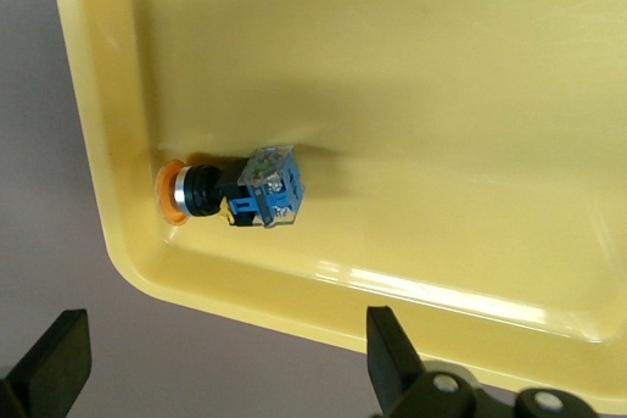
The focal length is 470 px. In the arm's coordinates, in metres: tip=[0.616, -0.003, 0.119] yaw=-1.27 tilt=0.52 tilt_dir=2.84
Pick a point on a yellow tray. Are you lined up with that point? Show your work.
Yellow tray: at (423, 20)
Going straight down, the gripper lands at: (304, 147)
Gap right in the picture ≈ 0.052 m
Gap up in the picture ≈ 0.075 m
Picture right, in the arm's axes = (cos(yaw), sin(yaw)) = (cos(-1.27), sin(-1.27)) = (0.296, -0.955)
Picture up, in the arm's axes = (-sin(yaw), cos(yaw)) = (0.955, 0.296)
Move = gap right · picture right + gap up · picture up = 0.052 · (0.296, -0.955) + 0.075 · (0.955, 0.296) = (0.087, -0.027) m
Target = tip + move = (0.616, -0.003) + (0.087, -0.027) = (0.703, -0.030) m
Length of the move = √(0.087² + (-0.027)²) = 0.091 m
Lined up (within 0.02 m)? 0.091 ≥ 0.02, so no
